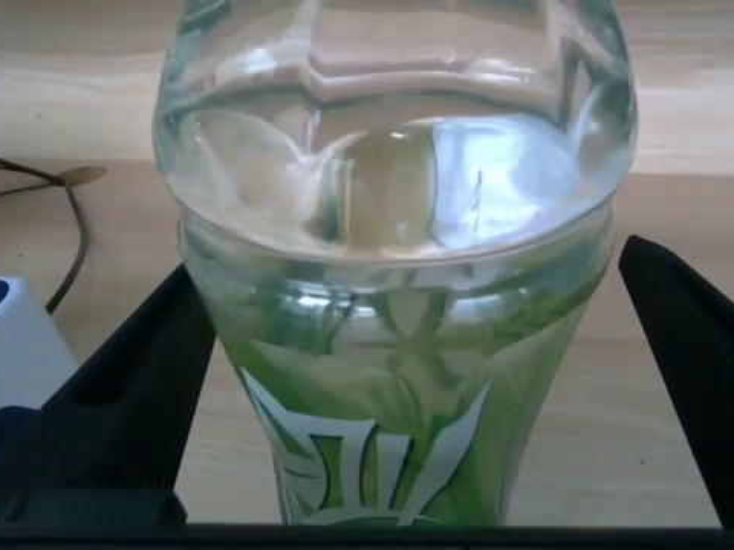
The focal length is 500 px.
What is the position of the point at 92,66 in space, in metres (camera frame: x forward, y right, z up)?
(0.461, -0.243, 0.186)

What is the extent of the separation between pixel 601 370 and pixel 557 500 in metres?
0.073

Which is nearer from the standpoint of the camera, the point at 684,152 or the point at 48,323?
the point at 48,323

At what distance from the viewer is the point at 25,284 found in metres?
0.212

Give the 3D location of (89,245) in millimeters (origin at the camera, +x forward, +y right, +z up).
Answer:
(368, -196, 21)

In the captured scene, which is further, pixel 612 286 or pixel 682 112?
pixel 682 112

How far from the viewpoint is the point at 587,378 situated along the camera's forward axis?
0.230 m

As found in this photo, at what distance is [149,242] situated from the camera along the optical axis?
363 mm

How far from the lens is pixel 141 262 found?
0.343 meters

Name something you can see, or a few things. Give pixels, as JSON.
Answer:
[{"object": "bottle", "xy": [396, 182]}]

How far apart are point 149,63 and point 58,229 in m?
0.166

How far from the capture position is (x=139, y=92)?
1.524 feet

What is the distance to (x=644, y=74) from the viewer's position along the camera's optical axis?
0.353m

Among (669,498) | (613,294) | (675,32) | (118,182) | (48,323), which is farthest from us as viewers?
(118,182)

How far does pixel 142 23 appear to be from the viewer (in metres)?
0.428

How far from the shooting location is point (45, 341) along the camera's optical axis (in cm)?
22.2

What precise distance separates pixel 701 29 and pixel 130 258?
16.43 inches

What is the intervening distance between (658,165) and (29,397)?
1.416 ft
